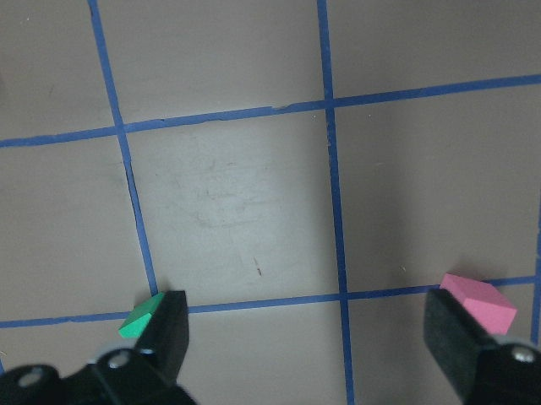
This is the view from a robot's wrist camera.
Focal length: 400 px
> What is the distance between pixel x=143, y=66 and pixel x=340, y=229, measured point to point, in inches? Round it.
About 12 in.
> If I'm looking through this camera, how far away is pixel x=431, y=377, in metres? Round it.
About 0.53 m.
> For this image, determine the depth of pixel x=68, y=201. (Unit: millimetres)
About 479 mm.
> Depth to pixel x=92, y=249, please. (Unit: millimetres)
About 496 mm.
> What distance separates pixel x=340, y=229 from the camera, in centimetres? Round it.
About 48 cm.
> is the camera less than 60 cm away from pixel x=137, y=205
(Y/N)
Y.
